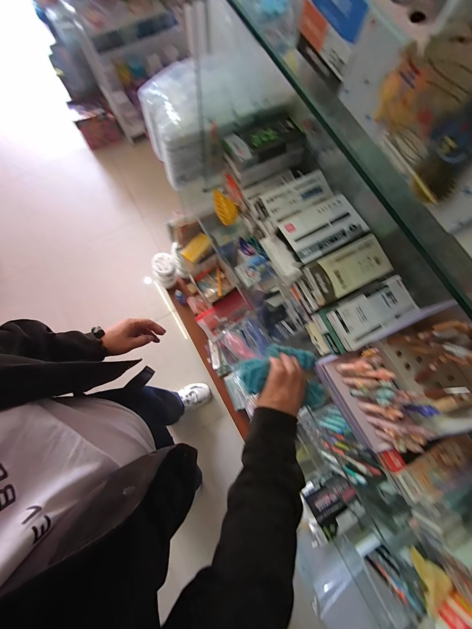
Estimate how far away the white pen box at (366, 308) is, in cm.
41.9
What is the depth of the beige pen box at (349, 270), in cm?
43.6
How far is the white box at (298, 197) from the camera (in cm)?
46.9
